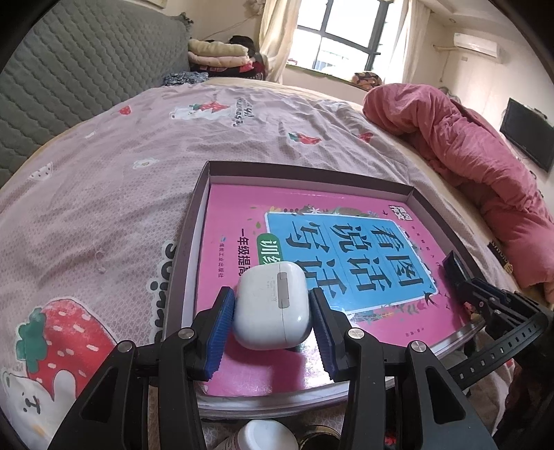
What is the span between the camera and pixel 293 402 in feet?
0.302

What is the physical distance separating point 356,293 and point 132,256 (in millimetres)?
185

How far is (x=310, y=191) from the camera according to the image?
256 mm

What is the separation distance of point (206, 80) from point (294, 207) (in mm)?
1414

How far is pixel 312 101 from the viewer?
76.7 centimetres

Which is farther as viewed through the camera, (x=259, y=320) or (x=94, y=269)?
(x=94, y=269)

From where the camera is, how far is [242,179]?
23.7cm

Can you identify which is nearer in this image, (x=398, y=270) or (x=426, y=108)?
(x=398, y=270)

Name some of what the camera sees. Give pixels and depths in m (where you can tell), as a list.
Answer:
- white earbud case [272, 308]: 0.103 m
- shallow dark box [203, 194]: 0.196 m
- pink book [242, 222]: 0.197 m
- grey headboard [69, 76]

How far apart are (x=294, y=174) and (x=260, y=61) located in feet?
7.849

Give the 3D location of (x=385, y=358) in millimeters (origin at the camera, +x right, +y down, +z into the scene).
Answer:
(41, 45, 62)

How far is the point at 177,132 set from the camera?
0.330 m

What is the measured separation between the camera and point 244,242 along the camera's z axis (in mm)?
179

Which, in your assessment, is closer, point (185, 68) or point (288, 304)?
point (288, 304)

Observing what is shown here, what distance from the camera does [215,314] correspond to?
92mm

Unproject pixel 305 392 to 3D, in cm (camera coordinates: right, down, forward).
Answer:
(1.9, 9.0, 9.9)

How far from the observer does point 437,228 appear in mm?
233

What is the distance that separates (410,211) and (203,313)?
31.0cm
